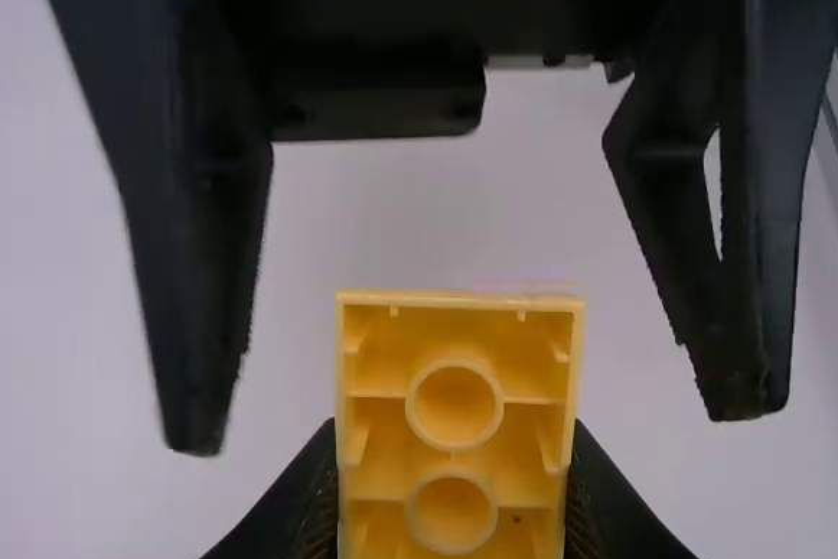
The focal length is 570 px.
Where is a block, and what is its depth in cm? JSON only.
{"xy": [457, 384], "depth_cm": 8.6}
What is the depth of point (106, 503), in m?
0.26
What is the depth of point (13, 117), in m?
0.36
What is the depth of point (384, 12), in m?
0.11
